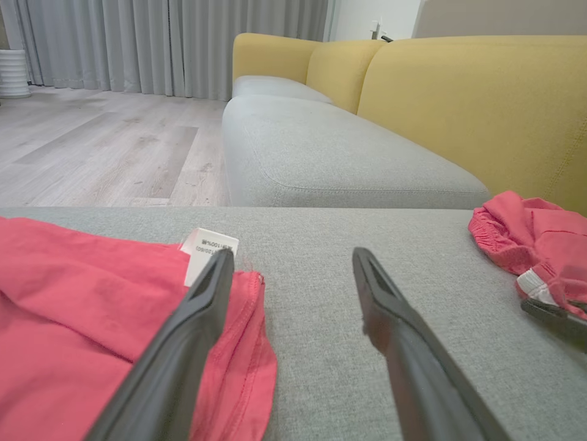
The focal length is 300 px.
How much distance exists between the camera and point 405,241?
0.315 meters

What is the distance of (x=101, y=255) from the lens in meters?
0.177

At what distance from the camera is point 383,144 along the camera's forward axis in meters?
0.776

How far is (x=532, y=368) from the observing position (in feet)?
0.605

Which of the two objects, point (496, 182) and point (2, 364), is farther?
point (496, 182)

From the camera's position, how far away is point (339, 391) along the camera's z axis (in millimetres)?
158

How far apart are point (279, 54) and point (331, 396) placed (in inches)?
108.63

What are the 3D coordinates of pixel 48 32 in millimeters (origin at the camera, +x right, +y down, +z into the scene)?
(-2291, -1767, 2727)

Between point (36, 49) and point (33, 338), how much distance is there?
12.760 ft

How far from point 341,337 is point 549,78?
0.769 meters

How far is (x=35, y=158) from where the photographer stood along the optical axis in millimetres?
1325

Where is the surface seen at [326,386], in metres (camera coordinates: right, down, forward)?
(0.018, 0.091, 0.159)

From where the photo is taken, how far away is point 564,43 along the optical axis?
630 mm

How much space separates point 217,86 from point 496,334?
11.633ft

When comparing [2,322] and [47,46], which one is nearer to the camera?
[2,322]

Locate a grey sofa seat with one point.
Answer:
[327, 152]

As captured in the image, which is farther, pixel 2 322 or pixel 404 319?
pixel 2 322

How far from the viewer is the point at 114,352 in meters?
0.129
